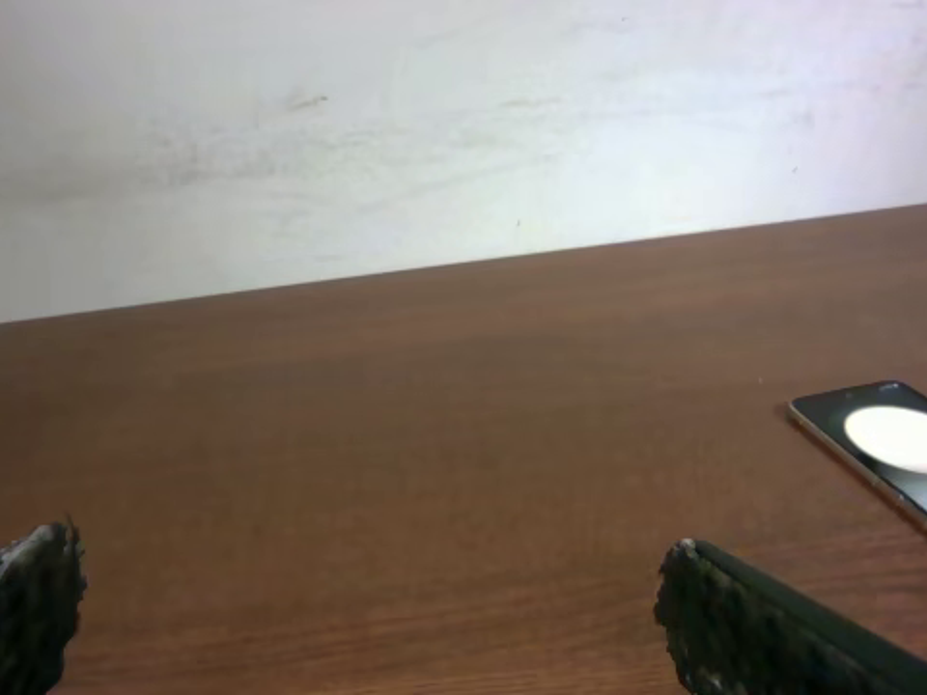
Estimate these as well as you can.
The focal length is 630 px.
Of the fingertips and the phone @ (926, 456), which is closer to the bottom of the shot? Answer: the fingertips
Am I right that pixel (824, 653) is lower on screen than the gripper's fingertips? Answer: yes
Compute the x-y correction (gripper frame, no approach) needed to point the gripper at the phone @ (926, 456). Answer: right by 28.0 cm, down by 11.9 cm
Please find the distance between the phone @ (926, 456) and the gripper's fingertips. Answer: 36.0 cm
